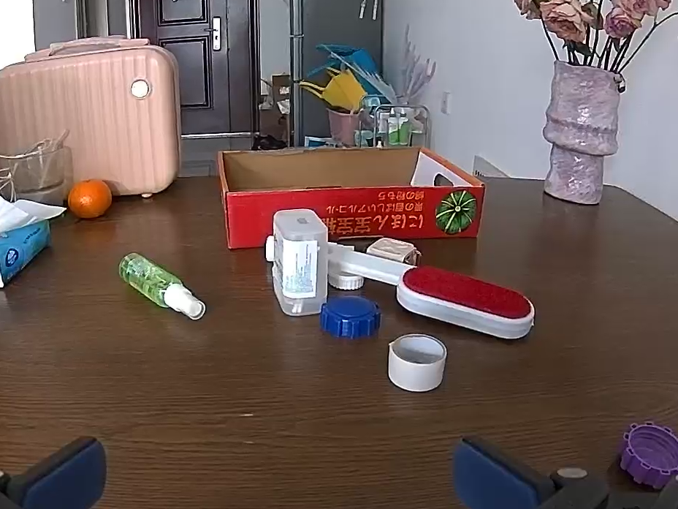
**Spin the picture a full turn in its own plane. Which side of the green spray bottle at pixel (161, 284) is the red-faced lint brush at pixel (464, 300) on then, right or left?
Options: left | right**
right

**Reading the image from right to left, which do you come to first, the blue cap at pixel (351, 319) or the purple cap at pixel (654, 454)?
Options: the purple cap | the blue cap**
the purple cap

**If we keep only the pixel columns to the left of the flower vase at pixel (581, 134)'s center, is the green spray bottle at pixel (161, 284)'s center kept?
Options: yes | no**
yes

**Spin the picture a full turn in its own plane. Which side of the red-faced lint brush at pixel (464, 300) is the purple cap at pixel (654, 454) on then, right or left?
Options: left | right**
right

**Raising the minimum range of a depth filter until one of the purple cap at pixel (654, 454) or the green spray bottle at pixel (161, 284) is dropped, which goes first?
Options: the green spray bottle | the purple cap**
the purple cap

**In a horizontally flipped, selfie-style version of this photo, is the pink case at pixel (88, 112) on the left or right?
Options: left | right**
right

